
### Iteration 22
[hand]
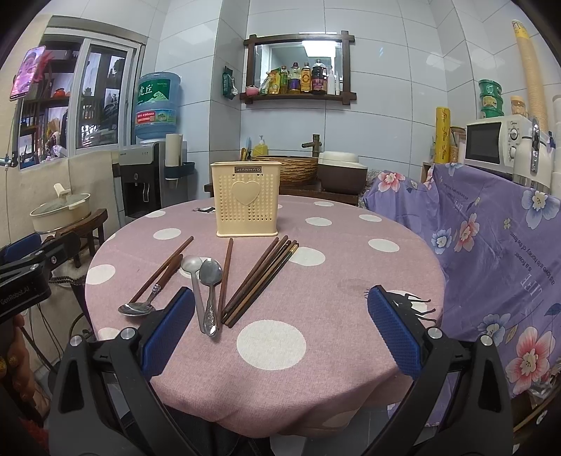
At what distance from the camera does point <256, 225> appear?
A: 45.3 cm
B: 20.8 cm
A
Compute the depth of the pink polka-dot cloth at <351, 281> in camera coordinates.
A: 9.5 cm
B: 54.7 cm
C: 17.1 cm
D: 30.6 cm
D
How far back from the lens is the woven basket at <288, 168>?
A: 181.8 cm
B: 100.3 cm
B

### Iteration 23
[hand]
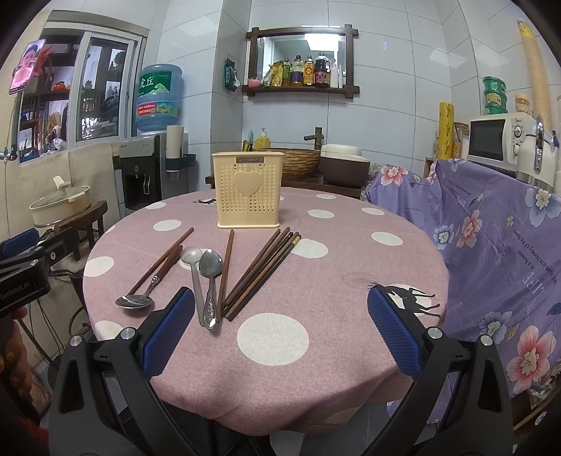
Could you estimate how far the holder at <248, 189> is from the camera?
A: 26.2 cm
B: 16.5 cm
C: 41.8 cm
C
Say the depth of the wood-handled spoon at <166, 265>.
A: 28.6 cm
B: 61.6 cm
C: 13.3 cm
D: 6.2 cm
A
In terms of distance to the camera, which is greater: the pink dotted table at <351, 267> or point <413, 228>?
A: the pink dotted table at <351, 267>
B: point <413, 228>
B
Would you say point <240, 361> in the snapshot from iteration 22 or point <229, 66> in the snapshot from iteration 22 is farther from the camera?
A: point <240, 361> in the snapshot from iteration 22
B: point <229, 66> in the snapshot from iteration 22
B

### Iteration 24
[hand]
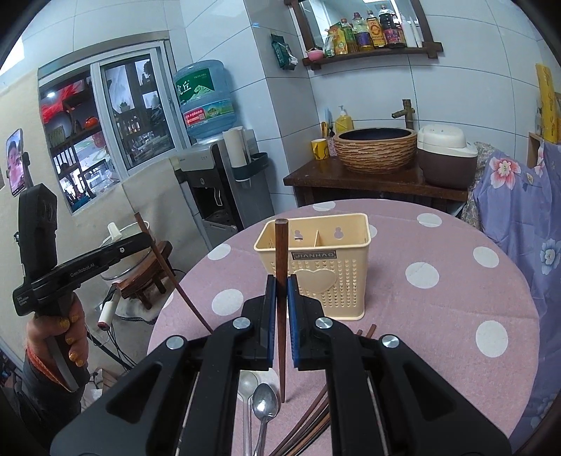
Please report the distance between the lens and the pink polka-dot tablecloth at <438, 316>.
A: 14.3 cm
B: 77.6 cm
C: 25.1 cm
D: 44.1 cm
C
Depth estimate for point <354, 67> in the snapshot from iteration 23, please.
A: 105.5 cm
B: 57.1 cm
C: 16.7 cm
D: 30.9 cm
A
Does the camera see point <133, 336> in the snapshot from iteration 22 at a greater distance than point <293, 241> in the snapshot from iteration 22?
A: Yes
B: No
B

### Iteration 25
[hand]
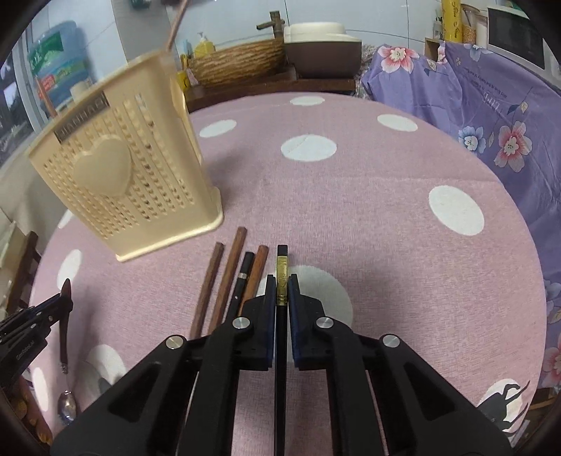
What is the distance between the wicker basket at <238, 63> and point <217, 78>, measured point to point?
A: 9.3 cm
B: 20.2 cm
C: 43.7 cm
A
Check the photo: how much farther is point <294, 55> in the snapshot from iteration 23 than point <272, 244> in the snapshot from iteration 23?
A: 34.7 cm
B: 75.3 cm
B
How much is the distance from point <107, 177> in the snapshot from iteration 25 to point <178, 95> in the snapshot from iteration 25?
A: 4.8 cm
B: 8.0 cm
B
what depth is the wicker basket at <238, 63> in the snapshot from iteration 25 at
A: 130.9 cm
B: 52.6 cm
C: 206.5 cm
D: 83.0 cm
B
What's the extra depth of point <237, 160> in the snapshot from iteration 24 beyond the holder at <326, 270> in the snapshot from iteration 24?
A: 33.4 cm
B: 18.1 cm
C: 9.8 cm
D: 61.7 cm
D
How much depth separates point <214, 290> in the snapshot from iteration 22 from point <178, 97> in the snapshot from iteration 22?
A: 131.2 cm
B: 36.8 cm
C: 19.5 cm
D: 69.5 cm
D
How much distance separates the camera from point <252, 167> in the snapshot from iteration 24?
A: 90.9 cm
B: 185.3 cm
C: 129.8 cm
A
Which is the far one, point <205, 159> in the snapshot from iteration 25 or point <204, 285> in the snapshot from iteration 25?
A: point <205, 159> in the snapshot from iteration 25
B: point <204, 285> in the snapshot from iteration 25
A
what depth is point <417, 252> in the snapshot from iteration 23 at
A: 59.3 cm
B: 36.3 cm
B
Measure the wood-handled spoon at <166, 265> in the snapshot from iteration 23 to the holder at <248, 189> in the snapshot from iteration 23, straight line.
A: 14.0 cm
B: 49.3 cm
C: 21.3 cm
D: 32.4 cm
C
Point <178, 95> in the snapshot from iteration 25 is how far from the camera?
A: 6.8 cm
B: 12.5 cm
B
